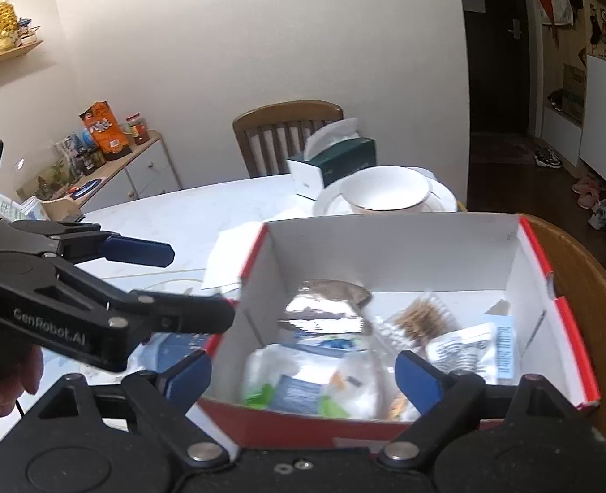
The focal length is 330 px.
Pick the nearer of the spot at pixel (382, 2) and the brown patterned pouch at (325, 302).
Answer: brown patterned pouch at (325, 302)
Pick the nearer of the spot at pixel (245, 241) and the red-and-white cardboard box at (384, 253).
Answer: red-and-white cardboard box at (384, 253)
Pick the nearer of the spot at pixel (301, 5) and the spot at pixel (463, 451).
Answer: spot at pixel (463, 451)
